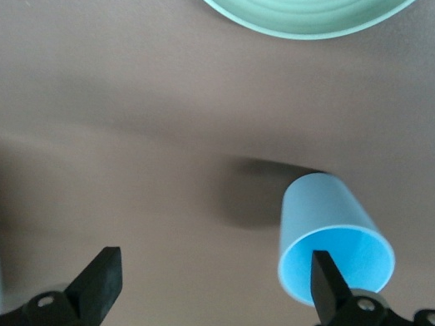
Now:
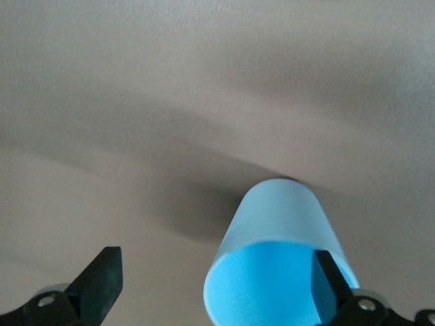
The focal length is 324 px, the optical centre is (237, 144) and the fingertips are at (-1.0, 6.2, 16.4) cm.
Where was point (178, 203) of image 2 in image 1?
[230, 200]
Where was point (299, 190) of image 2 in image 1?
[329, 180]
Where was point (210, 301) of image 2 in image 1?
[290, 284]
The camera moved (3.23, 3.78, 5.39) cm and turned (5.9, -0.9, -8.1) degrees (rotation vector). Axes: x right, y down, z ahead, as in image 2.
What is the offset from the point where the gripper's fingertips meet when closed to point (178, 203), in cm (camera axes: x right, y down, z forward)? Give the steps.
In image 1: (230, 200)
Lens distortion: small
With the camera's turn undone = (230, 200) rotated by (-5.9, 0.9, 8.1) degrees = (225, 234)
Shift in x = 225 − 178 = 47 px
Pixels from centre = 225 − 237 = -12 px
Depth = (focal length × move right − pixels from centre × move ahead) ÷ shift = (324 × 3.23 − (-12) × 5.39) ÷ 47 = (1046.52 − (-64.68)) ÷ 47 = 1111.2 ÷ 47 = 23.6 cm
Right of the camera = (x − centre x) × depth ÷ focal length = (178 − 237) × 23.6 ÷ 324 = -4.3 cm
Down from the camera = (y − centre y) × depth ÷ focal length = (203 − 144) × 23.6 ÷ 324 = 4.3 cm
From the fingertips = (right, down, depth) − fingertips = (-4.3, 4.3, 23.6) − (-1.0, 6.2, 16.4) = (-3.3, -1.9, 7.2) cm
Between the fingers? no
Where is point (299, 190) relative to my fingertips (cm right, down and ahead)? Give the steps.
In image 1: (329, 180)
Lens distortion: small
With the camera's turn undone = (329, 180) rotated by (-5.9, 0.9, 8.1) degrees = (328, 228)
Shift in y = 228 − 190 = 38 px
Pixels from centre = 228 − 144 = 84 px
Depth = (focal length × move down − pixels from centre × move ahead) ÷ shift = (324 × 3.78 − 84 × 5.39) ÷ 38 = (1224.72 − 452.76) ÷ 38 = 771.96 ÷ 38 = 20.3 cm
Right of the camera = (x − centre x) × depth ÷ focal length = (299 − 237) × 20.3 ÷ 324 = 3.9 cm
Down from the camera = (y − centre y) × depth ÷ focal length = (190 − 144) × 20.3 ÷ 324 = 2.9 cm
From the fingertips = (right, down, depth) − fingertips = (3.9, 2.9, 20.3) − (-1.0, 6.2, 16.4) = (4.9, -3.3, 3.9) cm
Between the fingers? no
